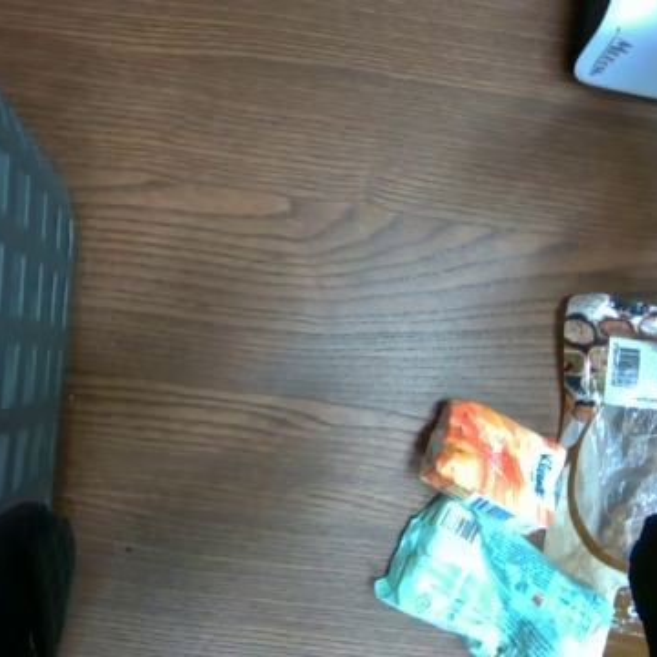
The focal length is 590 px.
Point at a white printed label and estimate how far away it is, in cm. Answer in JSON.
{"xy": [650, 382], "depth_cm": 34.1}
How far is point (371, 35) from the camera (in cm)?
38.1
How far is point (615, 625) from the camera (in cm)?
34.1
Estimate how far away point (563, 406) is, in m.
0.371
